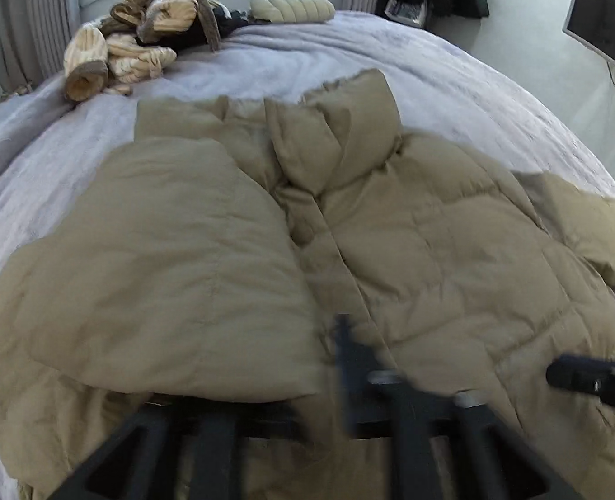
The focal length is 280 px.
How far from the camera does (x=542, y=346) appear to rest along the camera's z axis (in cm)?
12.5

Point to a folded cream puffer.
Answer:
[289, 6]

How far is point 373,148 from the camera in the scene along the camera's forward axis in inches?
8.22

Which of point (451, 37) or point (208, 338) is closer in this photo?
point (208, 338)

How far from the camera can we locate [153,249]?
0.250 feet

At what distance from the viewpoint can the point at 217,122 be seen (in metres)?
0.18

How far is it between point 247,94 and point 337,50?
0.30 meters

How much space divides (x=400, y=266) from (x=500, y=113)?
459 millimetres

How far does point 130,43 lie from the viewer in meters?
0.42

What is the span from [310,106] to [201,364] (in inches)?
8.05

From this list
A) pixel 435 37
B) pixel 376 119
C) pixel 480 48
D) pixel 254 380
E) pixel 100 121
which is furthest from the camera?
pixel 480 48

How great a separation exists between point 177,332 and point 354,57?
1.966 feet

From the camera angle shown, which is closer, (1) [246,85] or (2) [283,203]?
(2) [283,203]

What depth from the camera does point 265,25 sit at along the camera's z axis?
23.93 inches

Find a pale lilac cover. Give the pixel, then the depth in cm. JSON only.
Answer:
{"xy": [359, 56], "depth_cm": 48.4}

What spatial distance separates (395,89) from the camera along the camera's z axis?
1.239ft

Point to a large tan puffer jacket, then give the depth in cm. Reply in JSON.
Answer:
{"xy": [426, 232], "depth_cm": 18.1}

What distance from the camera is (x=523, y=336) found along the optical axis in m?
0.13

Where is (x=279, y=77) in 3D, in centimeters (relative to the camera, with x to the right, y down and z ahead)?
(-4.5, -27.1, 38.1)

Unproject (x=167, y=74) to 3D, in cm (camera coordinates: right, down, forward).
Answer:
(-27.6, -34.1, 41.9)
